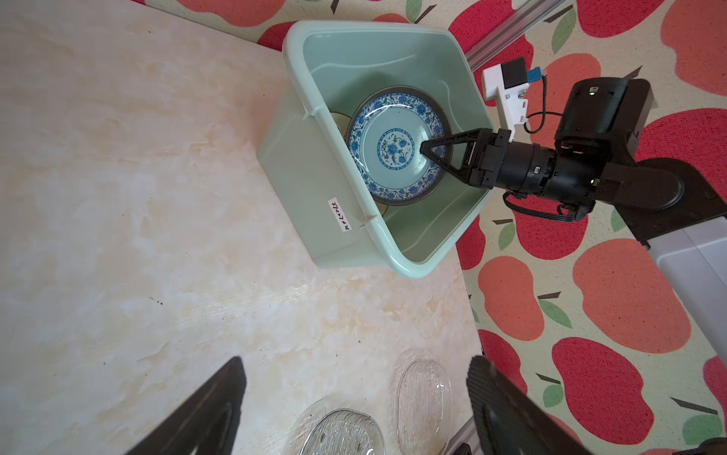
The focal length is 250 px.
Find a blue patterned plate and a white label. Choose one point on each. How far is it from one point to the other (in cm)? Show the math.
Blue patterned plate: pixel (400, 117), depth ≈ 35.8 cm
White label: pixel (334, 204), depth ≈ 28.1 cm
Gap in the image plane ≈ 14.7 cm
Depth gap = 35.8 - 28.1 = 7.7 cm
Distance = √(gap in the image plane² + depth gap²) = √(14.7² + 7.7²) = 16.6 cm
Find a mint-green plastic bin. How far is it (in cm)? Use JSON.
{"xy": [344, 59], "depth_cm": 30.7}
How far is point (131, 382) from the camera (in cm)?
25.0
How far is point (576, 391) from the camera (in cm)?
53.0
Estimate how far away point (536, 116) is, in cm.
53.5
